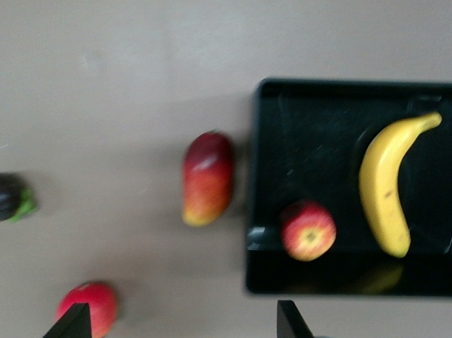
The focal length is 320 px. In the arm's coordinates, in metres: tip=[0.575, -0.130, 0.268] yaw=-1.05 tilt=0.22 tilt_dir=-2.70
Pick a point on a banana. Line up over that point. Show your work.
Banana: at (385, 153)
Spot straight below the gripper: (199, 186)
Gap right in the image ≈ 0.224 m
Gap up in the image ≈ 0.032 m
Image right, in the arm's axes = (cos(yaw), sin(yaw)) = (cos(-1.05), sin(-1.05)) = (0.498, -0.867)
Image up, in the arm's axes = (-sin(yaw), cos(yaw)) = (0.867, 0.498)
Move = gap right × image right + gap up × image up = 0.224 × (0.498, -0.867) + 0.032 × (0.867, 0.498) = (0.139, -0.178) m
New position = tip + move = (0.575, -0.130) + (0.139, -0.178) = (0.714, -0.308) m
Length of the move = √(0.139² + (-0.178)²) = 0.226 m
Lined up to begin with (within 0.02 m)? 0.226 ≥ 0.02, so no
